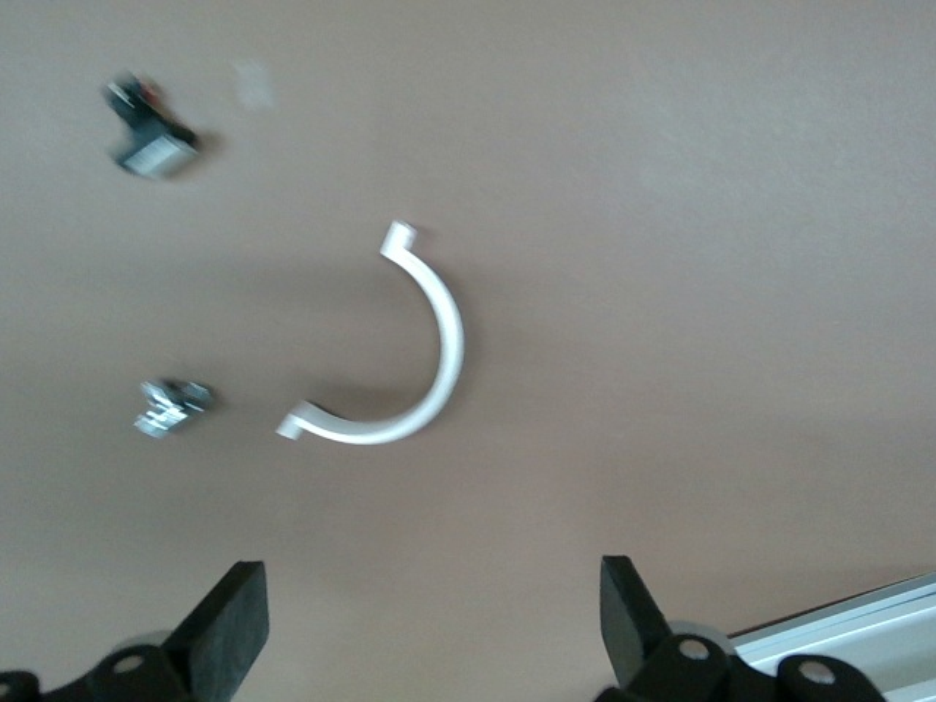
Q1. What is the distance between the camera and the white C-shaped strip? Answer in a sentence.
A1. Relative to the camera, the white C-shaped strip sits at a depth of 45 centimeters.

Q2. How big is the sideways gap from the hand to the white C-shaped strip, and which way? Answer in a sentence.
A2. The left-right offset of the white C-shaped strip with respect to the end effector is 12 centimeters left.

